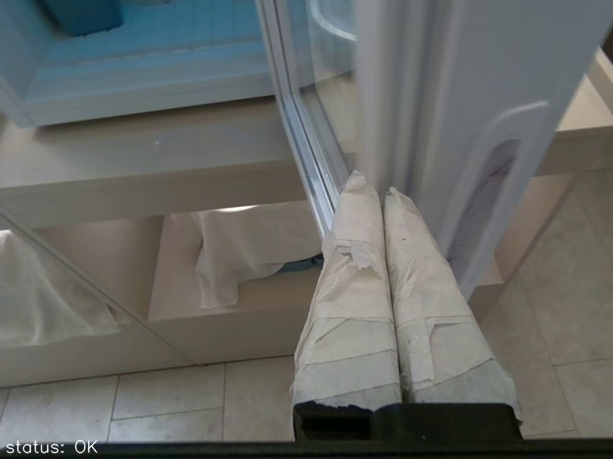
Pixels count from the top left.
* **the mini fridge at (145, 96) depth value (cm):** 55.2
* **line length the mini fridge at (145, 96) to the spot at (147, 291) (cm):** 56.0
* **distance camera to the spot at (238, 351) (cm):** 119.9
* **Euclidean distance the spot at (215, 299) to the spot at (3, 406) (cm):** 86.4
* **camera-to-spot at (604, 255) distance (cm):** 136.0
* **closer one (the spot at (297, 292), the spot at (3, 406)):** spot at (297, 292)
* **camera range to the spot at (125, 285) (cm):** 90.0
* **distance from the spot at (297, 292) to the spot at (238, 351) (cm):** 35.5
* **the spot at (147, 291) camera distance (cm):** 98.8
